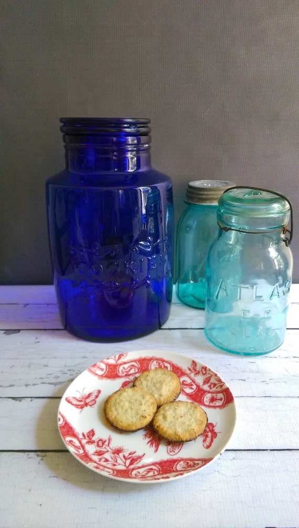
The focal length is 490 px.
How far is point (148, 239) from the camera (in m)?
0.630
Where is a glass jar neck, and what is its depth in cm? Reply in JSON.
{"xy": [106, 145], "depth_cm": 59.2}
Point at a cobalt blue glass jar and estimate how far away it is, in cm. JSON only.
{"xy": [111, 230], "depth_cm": 60.6}
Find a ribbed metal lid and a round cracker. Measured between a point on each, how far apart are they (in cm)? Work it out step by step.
Ribbed metal lid: pixel (206, 191), depth ≈ 68.3 cm
Round cracker: pixel (180, 421), depth ≈ 51.3 cm
Difference across the image ≈ 27.1 cm
Depth difference = 68.3 - 51.3 = 17.0 cm
Straight-line distance = √(difference across the image² + depth difference²) = √(27.1² + 17.0²) = 32.0 cm
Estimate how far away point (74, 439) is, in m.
0.501
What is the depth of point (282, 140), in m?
0.735
